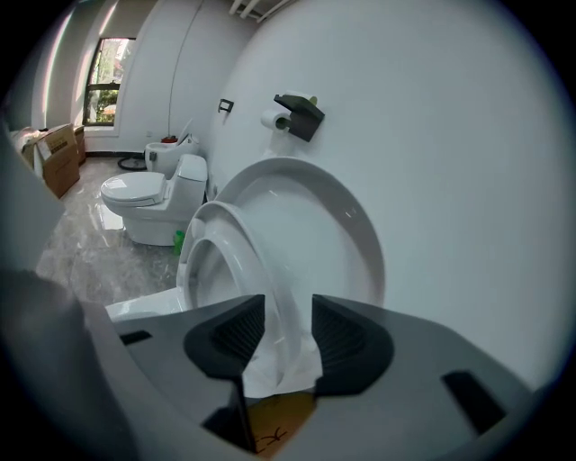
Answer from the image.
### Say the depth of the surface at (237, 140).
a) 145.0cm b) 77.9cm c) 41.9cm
b

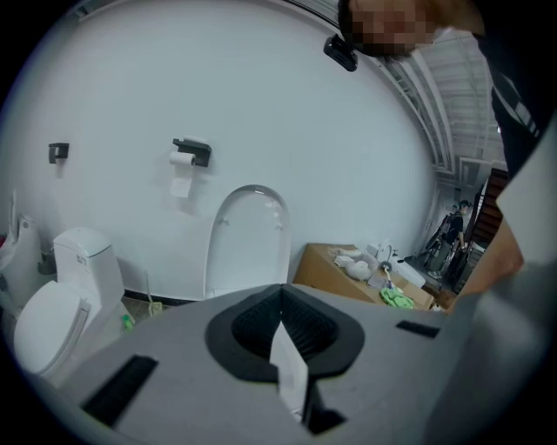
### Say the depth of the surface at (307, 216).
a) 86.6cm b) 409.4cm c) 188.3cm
a

